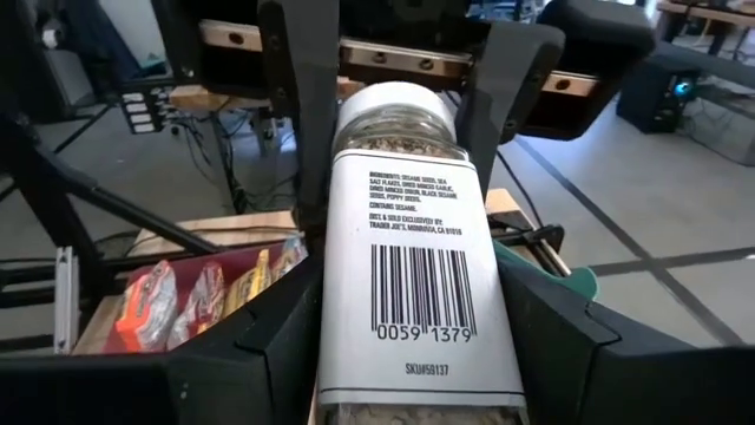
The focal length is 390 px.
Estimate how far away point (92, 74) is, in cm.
365.2
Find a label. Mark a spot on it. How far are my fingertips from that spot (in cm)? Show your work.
Where the fingertips would meet: at (413, 275), depth ≈ 10.9 cm
Label: at (418, 346), depth ≈ 7.8 cm
Ahead = object depth − fingertip depth = 7.8 − 10.9 = -3.1 cm
Right of the fingertips ≈ -0.2 cm
Down from the fingertips ≈ 0.9 cm
Distance = √(ahead² + right² + down²) = √((-3.1)² + (-0.2)² + 0.9²) = 3.2 cm
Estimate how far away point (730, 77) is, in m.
2.630
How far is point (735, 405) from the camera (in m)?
0.042
